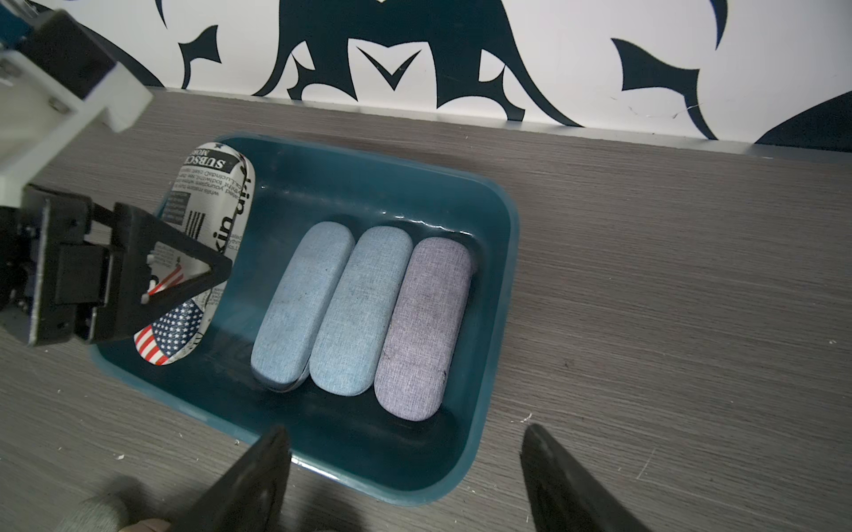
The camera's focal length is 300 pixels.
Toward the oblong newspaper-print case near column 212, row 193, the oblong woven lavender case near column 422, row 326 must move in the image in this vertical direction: up.
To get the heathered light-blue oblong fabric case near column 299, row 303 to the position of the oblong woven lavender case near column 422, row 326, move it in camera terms 11 cm right, 1 cm down and 3 cm back.
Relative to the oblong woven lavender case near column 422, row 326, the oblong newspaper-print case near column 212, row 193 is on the left in the image.
